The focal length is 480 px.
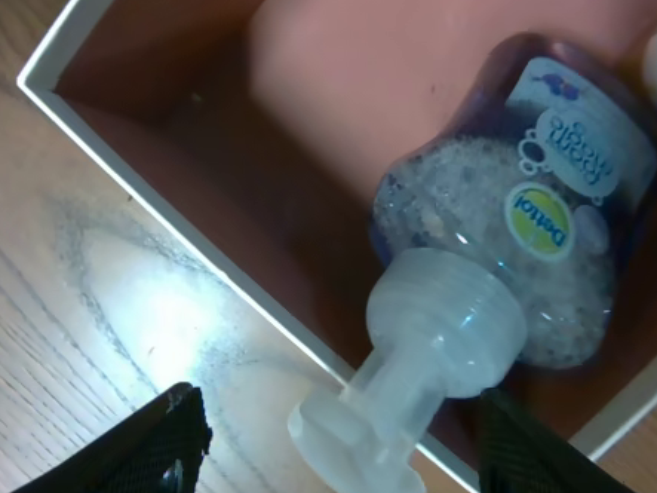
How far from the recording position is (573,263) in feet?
0.433

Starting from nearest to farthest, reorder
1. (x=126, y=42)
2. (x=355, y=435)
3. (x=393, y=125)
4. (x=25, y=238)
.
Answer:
(x=355, y=435), (x=126, y=42), (x=393, y=125), (x=25, y=238)

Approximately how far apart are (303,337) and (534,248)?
0.227 ft

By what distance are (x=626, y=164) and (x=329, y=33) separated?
132mm

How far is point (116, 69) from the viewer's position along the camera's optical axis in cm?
16.1

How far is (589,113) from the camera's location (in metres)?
0.149

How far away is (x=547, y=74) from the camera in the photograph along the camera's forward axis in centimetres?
15.1

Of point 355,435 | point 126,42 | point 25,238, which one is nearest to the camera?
point 355,435

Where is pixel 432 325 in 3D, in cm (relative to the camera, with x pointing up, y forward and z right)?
(-2.0, 11.9, 2.6)

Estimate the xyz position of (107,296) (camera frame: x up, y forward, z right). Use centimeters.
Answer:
(-2.4, 23.6, -10.8)

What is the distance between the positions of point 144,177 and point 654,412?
23.8cm

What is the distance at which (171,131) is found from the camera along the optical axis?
219 mm

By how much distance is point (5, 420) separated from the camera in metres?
0.247

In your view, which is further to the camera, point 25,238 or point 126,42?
point 25,238

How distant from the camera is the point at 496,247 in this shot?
0.423 feet

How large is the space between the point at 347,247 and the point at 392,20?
102 millimetres

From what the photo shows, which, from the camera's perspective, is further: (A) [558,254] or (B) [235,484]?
(B) [235,484]

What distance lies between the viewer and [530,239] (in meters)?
0.130

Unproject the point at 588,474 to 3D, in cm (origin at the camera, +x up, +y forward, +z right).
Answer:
(-2.9, 6.1, 3.3)

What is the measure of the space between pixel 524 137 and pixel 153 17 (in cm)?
12.4

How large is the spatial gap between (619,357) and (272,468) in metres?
0.166

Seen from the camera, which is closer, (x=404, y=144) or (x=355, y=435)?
(x=355, y=435)

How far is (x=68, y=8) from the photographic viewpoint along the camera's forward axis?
131mm
